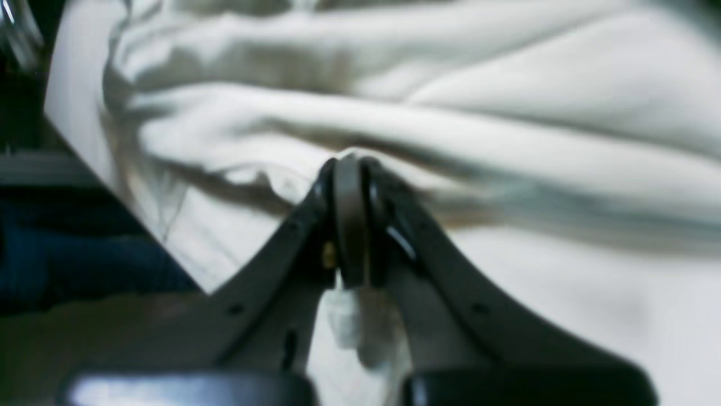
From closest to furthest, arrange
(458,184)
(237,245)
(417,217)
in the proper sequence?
(417,217) < (458,184) < (237,245)

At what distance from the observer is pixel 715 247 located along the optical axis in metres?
0.086

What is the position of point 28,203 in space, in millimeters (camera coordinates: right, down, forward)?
(-738, 1, 672)

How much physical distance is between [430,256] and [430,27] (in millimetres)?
106

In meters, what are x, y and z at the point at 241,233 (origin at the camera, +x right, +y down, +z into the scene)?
(-0.078, 0.019, 0.200)

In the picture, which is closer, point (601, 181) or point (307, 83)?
point (601, 181)

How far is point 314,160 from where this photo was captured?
0.162m

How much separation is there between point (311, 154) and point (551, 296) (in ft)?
0.402

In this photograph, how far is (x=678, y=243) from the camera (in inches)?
3.57

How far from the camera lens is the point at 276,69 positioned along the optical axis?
178 millimetres

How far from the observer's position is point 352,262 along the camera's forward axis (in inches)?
3.84

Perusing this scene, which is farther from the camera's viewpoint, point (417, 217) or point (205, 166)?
point (205, 166)

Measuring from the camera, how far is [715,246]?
0.086m

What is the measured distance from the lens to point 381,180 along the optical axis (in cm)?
10.4

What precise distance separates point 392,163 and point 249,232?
10.6cm

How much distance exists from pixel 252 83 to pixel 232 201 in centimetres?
7.5

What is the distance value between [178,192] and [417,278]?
22.6cm

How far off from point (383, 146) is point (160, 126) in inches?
8.13

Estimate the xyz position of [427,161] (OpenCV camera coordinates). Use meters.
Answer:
(0.028, -0.018, 0.132)

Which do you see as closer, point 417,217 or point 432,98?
point 417,217

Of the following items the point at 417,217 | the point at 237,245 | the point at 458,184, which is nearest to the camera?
the point at 417,217

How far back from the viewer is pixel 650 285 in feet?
0.308

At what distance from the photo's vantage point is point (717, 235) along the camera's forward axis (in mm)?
86
